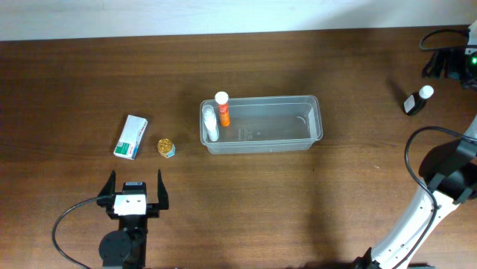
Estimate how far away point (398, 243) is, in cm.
65.4
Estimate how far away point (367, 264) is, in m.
0.692
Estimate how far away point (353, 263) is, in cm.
73.7
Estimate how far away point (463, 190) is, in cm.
58.6
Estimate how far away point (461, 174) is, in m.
0.584
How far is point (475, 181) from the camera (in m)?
0.579
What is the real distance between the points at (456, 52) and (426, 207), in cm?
35.0
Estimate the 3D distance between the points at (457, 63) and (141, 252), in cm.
76.5
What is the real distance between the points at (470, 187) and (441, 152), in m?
0.072
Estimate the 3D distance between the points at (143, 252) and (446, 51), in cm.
77.3
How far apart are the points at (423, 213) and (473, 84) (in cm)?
32.6
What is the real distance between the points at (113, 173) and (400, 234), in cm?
60.3
